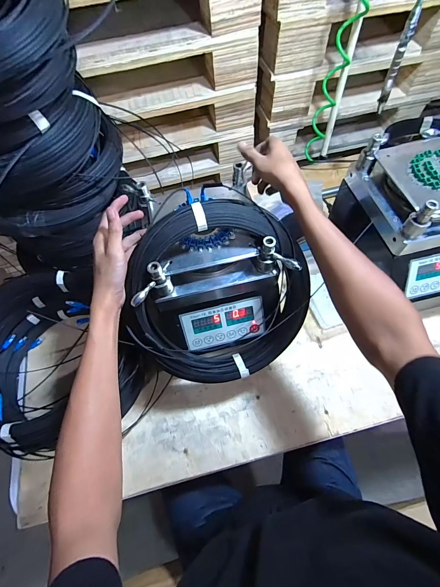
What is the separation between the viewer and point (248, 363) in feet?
1.734

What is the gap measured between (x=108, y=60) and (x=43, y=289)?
1.804ft

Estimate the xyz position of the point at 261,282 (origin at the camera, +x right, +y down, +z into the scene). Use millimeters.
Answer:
(80, -22, 552)

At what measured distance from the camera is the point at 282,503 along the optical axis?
18.72 inches

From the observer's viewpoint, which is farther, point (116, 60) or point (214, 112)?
point (214, 112)

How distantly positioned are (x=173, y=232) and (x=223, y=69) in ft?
1.955

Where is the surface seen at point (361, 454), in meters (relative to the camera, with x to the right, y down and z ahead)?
(0.331, 0.375, 0.672)

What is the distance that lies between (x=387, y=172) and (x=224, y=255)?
1.159 feet

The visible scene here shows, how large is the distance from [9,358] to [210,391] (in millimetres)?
440

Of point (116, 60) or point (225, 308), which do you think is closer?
point (225, 308)

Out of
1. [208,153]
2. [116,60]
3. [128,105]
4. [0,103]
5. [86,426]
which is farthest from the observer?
[208,153]

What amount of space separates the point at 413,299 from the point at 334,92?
634mm

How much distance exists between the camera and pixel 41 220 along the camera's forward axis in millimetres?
590

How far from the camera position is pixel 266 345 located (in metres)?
0.529

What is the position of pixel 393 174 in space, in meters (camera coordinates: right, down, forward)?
(0.317, -0.217, 0.527)

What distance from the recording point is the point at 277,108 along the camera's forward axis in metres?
0.851

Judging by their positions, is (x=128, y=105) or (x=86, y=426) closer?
(x=86, y=426)

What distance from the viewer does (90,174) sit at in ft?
1.918

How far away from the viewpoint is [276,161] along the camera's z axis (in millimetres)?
432

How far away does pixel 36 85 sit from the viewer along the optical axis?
462 millimetres

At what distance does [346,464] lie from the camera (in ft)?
2.082

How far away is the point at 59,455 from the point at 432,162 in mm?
738

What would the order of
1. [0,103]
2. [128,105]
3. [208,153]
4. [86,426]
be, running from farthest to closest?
[208,153]
[128,105]
[0,103]
[86,426]
